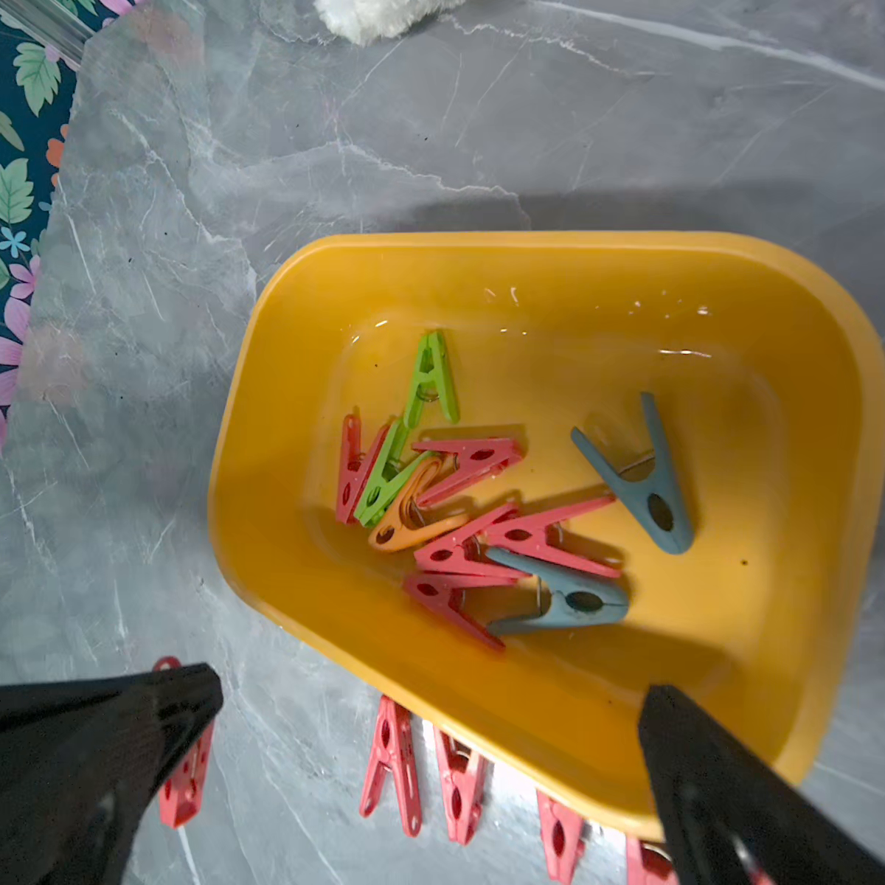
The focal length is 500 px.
sideways and up-down end effector shift to the red A-shaped plastic clothespin at <185, 797>	Left 7 cm; down 9 cm
L/R of the grey-blue clothespin at <653, 499> w.r.t. gripper	Right
the grey-blue clothespin at <653, 499> ahead of fingertips along the approach axis	10 cm
